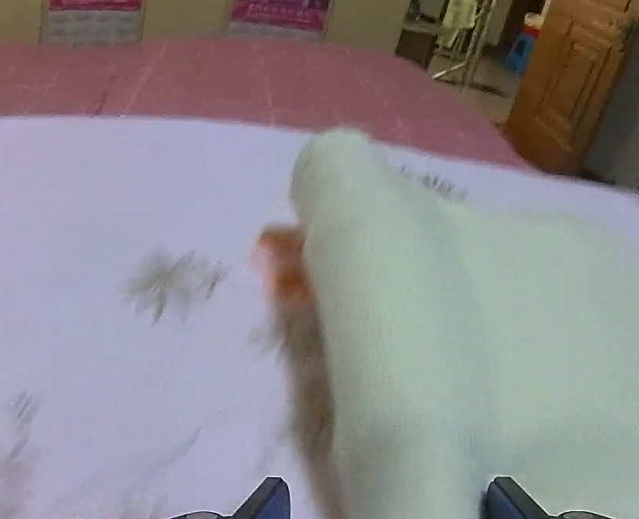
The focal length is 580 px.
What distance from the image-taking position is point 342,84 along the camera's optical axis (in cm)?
164.7

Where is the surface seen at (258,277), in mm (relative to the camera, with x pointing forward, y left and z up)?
(269, 28, -8)

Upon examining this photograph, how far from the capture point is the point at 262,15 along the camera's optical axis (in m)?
2.325

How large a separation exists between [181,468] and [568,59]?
3529 mm

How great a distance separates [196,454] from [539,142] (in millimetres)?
3522

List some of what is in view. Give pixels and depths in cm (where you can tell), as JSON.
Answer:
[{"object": "pink bed", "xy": [202, 75], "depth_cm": 150.4}, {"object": "wooden door", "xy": [599, 17], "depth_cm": 283.2}, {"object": "pale cream knitted garment", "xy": [505, 359]}, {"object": "floral bedsheet", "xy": [0, 297], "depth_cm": 22.1}]

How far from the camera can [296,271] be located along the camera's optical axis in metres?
0.278

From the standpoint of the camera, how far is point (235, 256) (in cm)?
27.8

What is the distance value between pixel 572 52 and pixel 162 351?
11.439 ft

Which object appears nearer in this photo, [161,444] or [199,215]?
[161,444]

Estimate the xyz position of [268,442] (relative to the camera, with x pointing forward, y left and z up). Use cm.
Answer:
(19.4, 1.9, -6.2)

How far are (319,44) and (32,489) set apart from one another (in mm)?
2343

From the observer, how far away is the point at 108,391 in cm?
19.7

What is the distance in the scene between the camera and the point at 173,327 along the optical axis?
23.0 centimetres

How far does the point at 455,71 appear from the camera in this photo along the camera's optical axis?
4.183 metres

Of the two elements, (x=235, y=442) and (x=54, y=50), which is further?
(x=54, y=50)

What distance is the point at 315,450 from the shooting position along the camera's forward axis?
0.195 m

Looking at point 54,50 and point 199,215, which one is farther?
point 54,50
